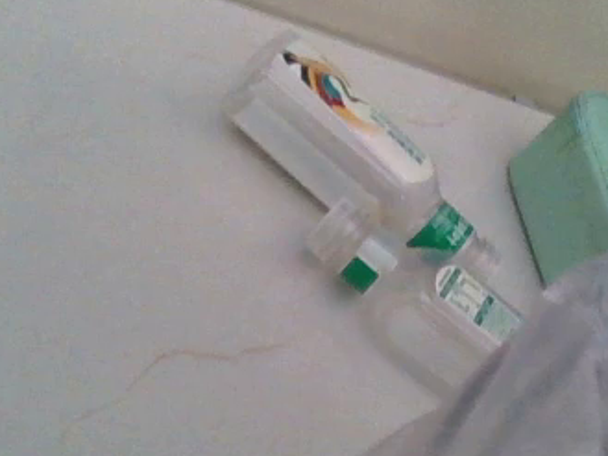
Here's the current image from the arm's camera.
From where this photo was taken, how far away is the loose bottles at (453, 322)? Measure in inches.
Its depth is about 16.2 in.
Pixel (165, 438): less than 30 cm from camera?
No
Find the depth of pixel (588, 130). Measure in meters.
I'd estimate 0.532 m.
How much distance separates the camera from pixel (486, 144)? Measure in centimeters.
Approximately 61.4 cm.
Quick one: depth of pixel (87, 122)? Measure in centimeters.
Looks like 45.0 cm.
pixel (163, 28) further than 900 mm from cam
No
